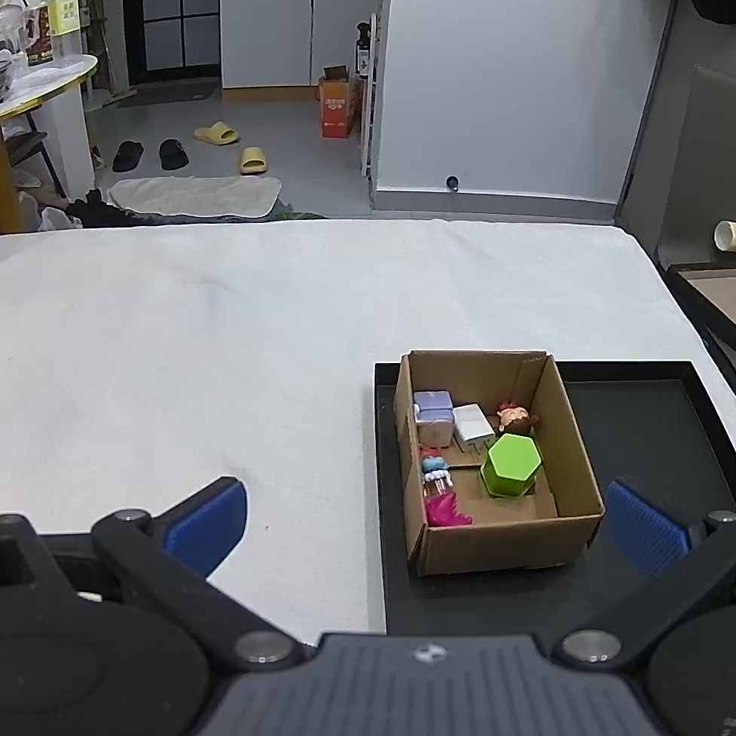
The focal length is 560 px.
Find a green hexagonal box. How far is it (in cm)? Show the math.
Pixel: (509, 463)
Edges: (500, 498), (522, 434)
Span in the image = √((522 − 500)² + (498 − 434)²) = 68 px
Actual span ≈ 6.2 cm
Distance = focal length × actual span / span in the image = 560 × 6.2 / 68 = 51.1 cm
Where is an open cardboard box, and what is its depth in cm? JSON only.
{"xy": [573, 448], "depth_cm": 46.1}
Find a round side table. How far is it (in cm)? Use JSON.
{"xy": [61, 77], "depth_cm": 77.2}
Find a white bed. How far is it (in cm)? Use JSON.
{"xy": [132, 358], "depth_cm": 60.1}
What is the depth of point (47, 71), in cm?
80.8
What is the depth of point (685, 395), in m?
0.627
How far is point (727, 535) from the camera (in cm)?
8.0
